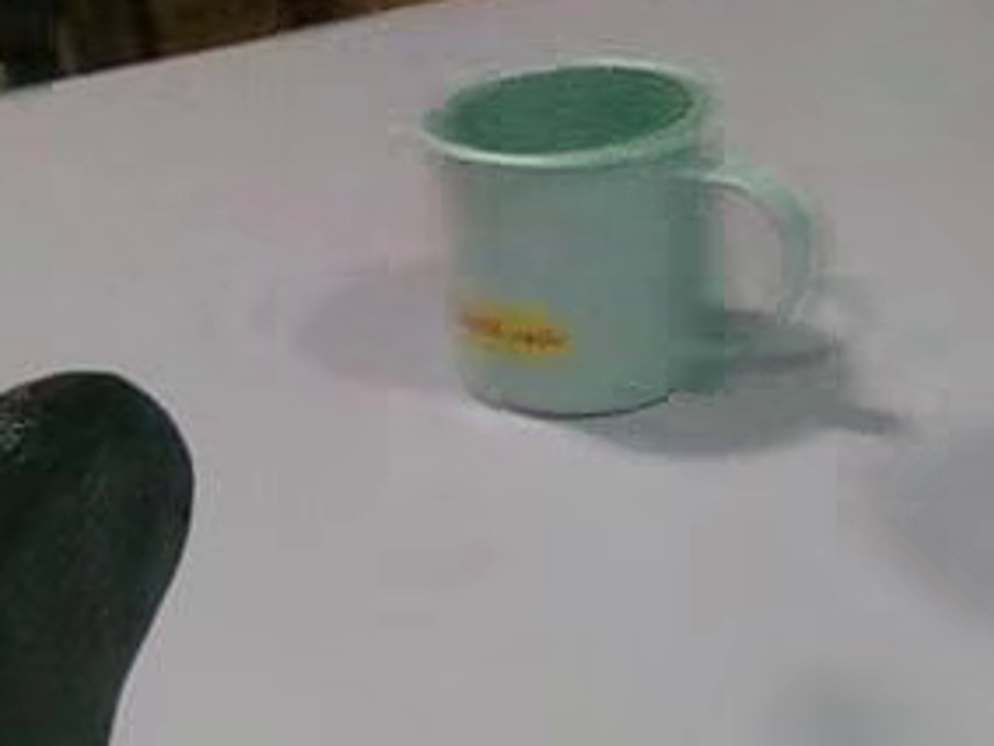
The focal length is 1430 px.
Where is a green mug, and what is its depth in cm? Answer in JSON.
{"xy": [582, 173], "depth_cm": 33.1}
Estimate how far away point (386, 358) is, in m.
0.412
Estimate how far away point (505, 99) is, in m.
0.392
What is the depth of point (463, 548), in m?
0.332
